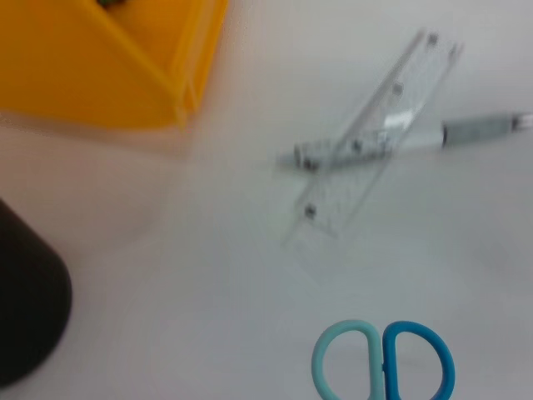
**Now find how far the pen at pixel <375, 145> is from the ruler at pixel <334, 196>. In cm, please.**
Approximately 4.1 cm

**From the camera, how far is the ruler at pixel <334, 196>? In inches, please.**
Approximately 11.1 in

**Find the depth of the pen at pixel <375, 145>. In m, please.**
Approximately 0.295 m

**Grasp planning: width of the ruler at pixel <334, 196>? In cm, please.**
Approximately 3.0 cm

